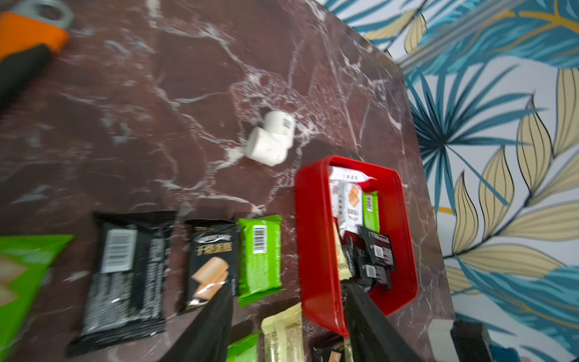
**Which side would I find the bright green packet at pixel x=238, y=350 on relative to my fingers, left or right?**
left

**After going 2 centimeters forward, am I still short of the bright green packet at pixel x=238, y=350?**
Yes

